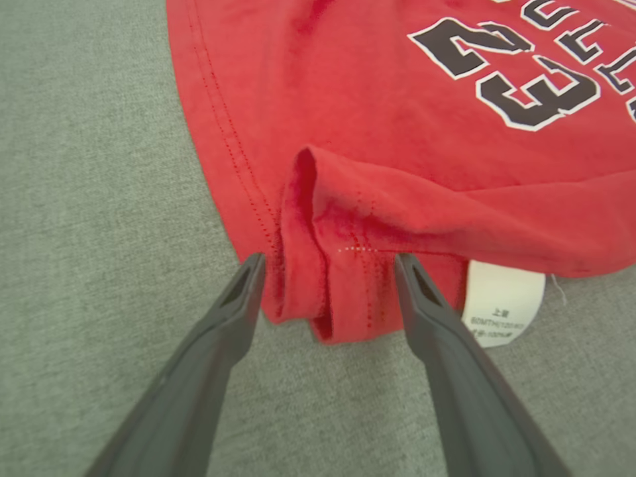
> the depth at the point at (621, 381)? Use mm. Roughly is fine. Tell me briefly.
Estimated at 118 millimetres.
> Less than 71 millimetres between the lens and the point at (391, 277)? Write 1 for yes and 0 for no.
0
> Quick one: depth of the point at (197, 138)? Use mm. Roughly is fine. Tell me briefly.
Roughly 132 millimetres from the viewpoint.
